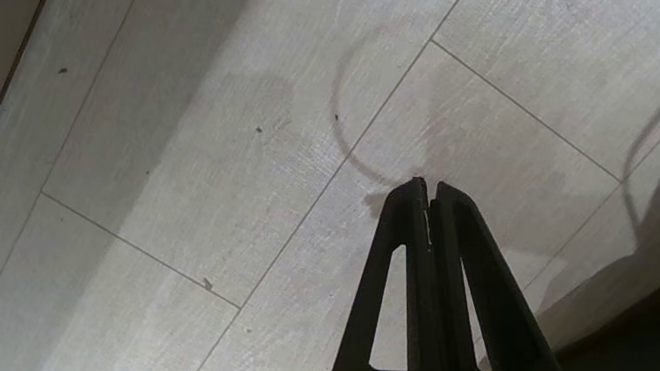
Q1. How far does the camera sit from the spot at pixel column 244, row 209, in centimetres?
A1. 47.3 centimetres from the camera.

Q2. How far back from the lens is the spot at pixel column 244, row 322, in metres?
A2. Approximately 0.508 metres.

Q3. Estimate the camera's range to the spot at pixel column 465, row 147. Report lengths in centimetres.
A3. Roughly 43.9 centimetres.

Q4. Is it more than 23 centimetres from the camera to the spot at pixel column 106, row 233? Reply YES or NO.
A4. YES

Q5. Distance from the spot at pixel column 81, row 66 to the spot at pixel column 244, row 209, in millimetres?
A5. It comes to 159 millimetres.

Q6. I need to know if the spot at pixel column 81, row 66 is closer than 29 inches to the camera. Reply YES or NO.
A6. YES

